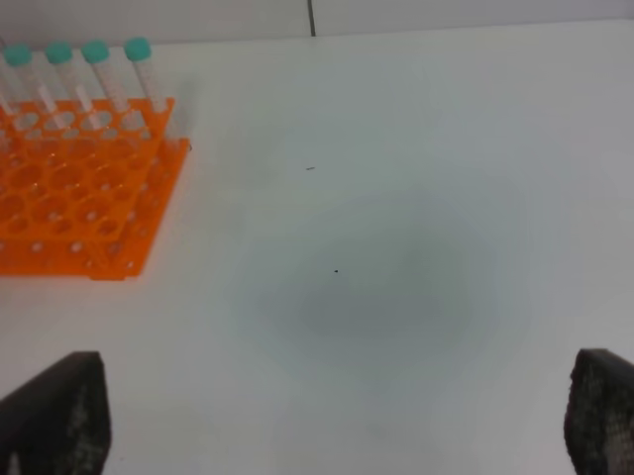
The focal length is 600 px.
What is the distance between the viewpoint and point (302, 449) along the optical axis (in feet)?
1.258

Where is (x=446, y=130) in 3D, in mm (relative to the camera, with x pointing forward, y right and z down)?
(580, 122, -104)

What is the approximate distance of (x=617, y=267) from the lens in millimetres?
463

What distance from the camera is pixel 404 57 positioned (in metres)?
0.663

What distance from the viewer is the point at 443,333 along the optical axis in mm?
433

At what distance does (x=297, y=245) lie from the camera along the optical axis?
494mm

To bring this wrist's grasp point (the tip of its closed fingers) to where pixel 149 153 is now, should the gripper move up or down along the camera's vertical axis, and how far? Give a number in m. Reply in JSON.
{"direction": "up", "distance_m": 0.102}

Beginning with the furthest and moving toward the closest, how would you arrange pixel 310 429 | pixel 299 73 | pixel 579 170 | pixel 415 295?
pixel 299 73 > pixel 579 170 > pixel 415 295 > pixel 310 429

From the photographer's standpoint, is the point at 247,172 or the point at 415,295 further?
the point at 247,172

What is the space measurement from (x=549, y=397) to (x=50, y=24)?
663 millimetres

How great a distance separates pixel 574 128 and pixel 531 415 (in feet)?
0.988

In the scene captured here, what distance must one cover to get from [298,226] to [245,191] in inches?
2.56

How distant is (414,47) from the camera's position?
2.216 feet

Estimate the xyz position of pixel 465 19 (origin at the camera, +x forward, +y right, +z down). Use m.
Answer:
(0.691, 0.165, -0.249)

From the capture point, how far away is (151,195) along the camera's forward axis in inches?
20.79

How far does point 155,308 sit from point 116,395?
7.2cm

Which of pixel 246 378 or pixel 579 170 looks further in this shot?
pixel 579 170

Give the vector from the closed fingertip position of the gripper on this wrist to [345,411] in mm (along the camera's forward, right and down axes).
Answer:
(278, 15, 84)

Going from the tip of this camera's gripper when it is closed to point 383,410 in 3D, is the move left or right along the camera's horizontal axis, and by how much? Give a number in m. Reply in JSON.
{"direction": "right", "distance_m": 0.040}

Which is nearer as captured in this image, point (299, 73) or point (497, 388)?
point (497, 388)

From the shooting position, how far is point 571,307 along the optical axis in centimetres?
44.2

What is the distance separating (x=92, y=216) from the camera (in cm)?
48.6

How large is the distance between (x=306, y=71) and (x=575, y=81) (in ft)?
0.908

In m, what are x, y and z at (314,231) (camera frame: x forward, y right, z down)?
(0.503, -0.004, -0.006)

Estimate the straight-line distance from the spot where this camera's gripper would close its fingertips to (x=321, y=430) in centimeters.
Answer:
28.6

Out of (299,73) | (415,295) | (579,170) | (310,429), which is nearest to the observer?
(310,429)

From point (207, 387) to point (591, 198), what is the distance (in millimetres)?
348
